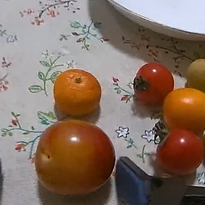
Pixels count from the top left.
camera to the big tomato seen at (74, 156) distance pls
In m, please.
about 0.130 m
What's the distance from my viewpoint to the surface at (176, 46)? In m, please.
about 0.238 m
What's the distance to the surface at (191, 195) from the camera position? In m, please.
about 0.098 m
What is the distance between the camera and the surface at (150, 14)? In m, please.
about 0.252 m
How far away does the surface at (141, 150) sit from the point where this was shot? In m, please.
about 0.176 m
What is the Euclidean distance between the big tomato seen at (74, 156) and the surface at (177, 76)? In m, please.
about 0.122 m
